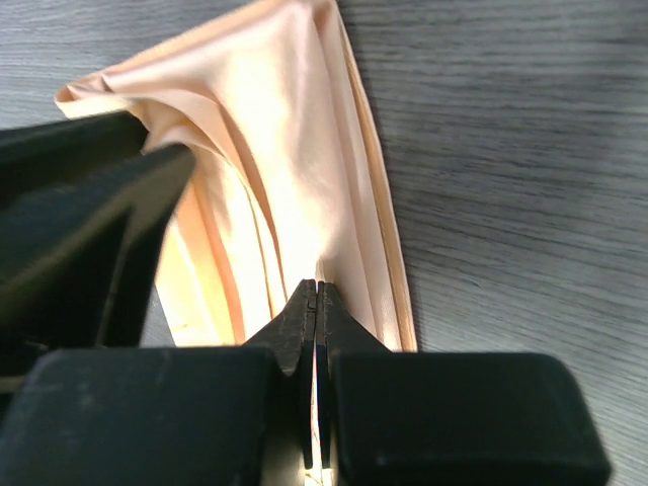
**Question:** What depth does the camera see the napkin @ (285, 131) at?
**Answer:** 12.6cm.

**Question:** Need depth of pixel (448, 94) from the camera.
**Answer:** 10.1cm.

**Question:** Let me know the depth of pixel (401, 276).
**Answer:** 13.4cm.

